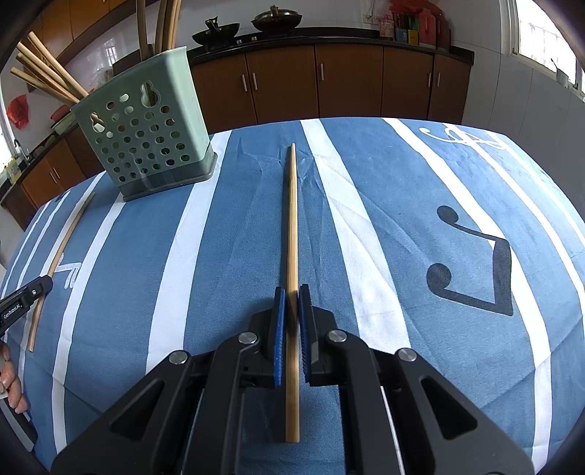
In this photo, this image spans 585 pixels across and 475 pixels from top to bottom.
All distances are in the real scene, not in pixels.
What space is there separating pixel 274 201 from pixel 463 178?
8.37 inches

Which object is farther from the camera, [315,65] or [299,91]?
[299,91]

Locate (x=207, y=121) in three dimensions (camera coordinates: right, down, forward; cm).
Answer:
(-51.9, -71.1, 119.2)

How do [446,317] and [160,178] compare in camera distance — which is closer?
[446,317]

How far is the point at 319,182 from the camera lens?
202 millimetres

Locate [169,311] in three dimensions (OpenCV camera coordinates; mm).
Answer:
(-83, 50, 131)

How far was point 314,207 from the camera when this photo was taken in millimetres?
181

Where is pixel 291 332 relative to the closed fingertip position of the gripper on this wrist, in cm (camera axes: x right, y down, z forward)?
(-0.1, 1.5, -1.4)

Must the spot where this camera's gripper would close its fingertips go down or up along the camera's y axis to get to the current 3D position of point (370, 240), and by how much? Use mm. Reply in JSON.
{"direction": "up", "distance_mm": 34}

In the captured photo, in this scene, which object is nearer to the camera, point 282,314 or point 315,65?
point 282,314

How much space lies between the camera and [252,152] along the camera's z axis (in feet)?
0.829

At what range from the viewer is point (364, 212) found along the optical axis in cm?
17.2

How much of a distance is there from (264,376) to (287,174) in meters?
0.185

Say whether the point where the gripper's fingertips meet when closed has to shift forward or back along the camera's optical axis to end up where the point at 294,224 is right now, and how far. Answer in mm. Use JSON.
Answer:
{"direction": "forward", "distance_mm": 36}

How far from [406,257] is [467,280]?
51 mm

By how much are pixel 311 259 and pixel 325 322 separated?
0.200ft

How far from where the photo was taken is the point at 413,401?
4.5cm

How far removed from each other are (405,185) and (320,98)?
4.076 feet

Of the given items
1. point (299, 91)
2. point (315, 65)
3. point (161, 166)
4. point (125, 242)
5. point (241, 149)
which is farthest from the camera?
point (299, 91)

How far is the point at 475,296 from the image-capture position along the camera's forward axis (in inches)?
4.42

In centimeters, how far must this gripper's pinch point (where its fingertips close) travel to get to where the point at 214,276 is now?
5.8

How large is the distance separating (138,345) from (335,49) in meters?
1.419

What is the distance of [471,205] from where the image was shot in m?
0.168

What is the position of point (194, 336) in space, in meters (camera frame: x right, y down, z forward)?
(-0.059, 0.061, 0.119)

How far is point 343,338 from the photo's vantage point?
7.7cm

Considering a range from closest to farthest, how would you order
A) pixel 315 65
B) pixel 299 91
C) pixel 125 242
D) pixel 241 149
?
pixel 125 242 → pixel 241 149 → pixel 315 65 → pixel 299 91

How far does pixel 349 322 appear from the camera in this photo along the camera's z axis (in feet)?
0.388
